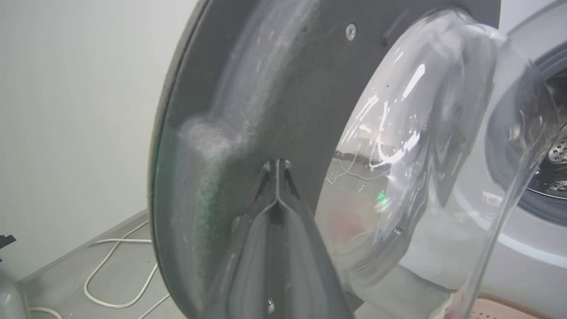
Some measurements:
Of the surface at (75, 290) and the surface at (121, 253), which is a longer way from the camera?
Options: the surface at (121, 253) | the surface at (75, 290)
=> the surface at (121, 253)
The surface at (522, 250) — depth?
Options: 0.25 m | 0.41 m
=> 0.41 m
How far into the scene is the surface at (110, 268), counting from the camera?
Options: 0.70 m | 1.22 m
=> 0.70 m
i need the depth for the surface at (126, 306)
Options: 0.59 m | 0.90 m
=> 0.59 m
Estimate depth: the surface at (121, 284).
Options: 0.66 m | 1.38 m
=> 0.66 m
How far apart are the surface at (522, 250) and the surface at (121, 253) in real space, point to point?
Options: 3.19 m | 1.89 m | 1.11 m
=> 1.11 m
